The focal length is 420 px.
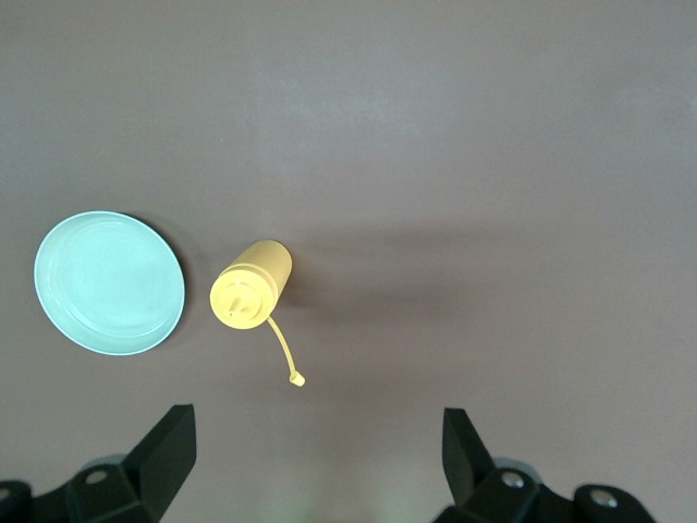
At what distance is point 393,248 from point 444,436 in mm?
429

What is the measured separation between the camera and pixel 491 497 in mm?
98

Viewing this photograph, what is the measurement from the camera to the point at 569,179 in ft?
1.778

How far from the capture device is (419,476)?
646 millimetres

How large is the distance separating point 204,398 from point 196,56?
1.528 ft

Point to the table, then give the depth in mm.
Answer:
(317,437), 632 mm

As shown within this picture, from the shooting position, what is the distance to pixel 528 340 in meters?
0.593

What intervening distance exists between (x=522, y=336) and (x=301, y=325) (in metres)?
0.311

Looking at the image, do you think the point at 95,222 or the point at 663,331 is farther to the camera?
the point at 663,331

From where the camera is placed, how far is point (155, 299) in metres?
0.574

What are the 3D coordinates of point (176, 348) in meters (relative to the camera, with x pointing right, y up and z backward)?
(-0.249, -0.122, -0.601)

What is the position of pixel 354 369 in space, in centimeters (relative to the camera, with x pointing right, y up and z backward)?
(0.5, -15.3, -60.6)

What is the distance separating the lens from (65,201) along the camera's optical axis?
55.4 centimetres

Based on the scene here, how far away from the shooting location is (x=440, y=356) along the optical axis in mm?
600

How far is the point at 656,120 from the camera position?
0.524 m

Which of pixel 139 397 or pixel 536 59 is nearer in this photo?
pixel 536 59

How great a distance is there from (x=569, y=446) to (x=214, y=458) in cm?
54.1

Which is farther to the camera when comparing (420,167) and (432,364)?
(432,364)
